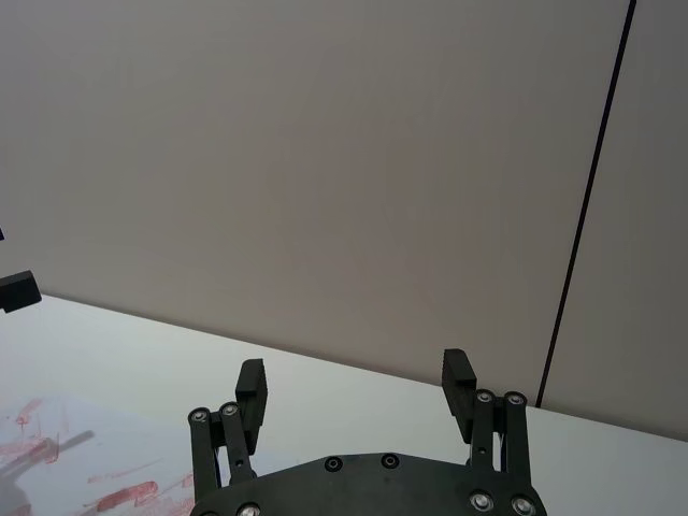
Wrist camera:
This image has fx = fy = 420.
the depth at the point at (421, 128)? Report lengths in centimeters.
36.6 cm, roughly.
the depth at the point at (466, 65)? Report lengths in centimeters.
33.6 cm, roughly.
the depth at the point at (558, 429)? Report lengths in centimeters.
39.8 cm, roughly.
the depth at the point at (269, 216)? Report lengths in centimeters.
45.2 cm, roughly.
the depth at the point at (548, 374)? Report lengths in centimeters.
41.4 cm, roughly.
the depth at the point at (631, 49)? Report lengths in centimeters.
29.7 cm, roughly.
